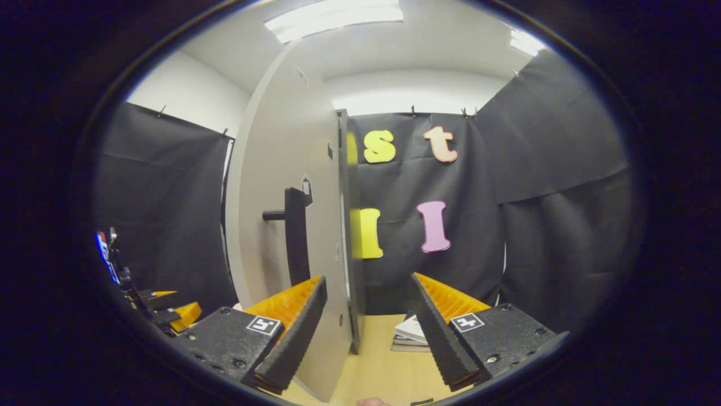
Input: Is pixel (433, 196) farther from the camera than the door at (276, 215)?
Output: yes
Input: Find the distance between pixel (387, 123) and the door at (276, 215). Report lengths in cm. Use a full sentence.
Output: The direct distance between pixel (387, 123) and the door at (276, 215) works out to 105.4 cm.
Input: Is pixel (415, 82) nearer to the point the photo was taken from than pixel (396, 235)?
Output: no
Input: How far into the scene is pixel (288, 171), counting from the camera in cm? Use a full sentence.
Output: The scene depth at pixel (288, 171) is 19.6 cm.
